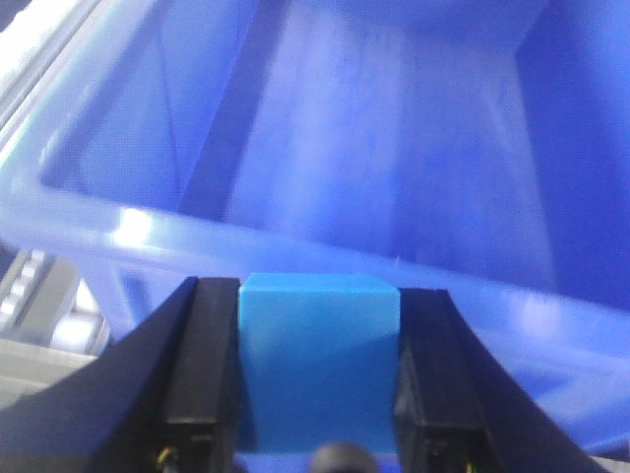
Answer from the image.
### The light blue block width?
Best guess: 3.1 cm.

### Tell which is farther away: the blue bin or the light blue block.
The blue bin is the more distant one.

